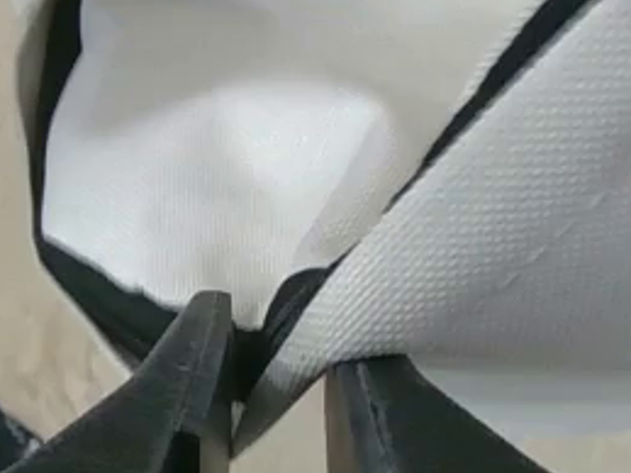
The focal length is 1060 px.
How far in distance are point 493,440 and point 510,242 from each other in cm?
3.8

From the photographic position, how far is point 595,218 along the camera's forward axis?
0.432ft

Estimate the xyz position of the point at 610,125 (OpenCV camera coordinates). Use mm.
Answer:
(34, -13, 125)

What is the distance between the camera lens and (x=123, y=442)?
0.297 ft

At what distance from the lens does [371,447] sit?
90mm

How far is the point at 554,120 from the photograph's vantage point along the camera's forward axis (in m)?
0.121

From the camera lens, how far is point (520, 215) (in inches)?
4.88

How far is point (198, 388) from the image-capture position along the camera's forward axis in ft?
0.343

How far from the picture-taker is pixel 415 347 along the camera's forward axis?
0.127 metres

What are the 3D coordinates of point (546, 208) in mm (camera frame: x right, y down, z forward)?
(27, -3, 126)

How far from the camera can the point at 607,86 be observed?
12.2 cm

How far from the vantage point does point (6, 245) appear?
41.5 centimetres

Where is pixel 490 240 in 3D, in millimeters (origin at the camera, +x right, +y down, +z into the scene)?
(20, 0, 123)
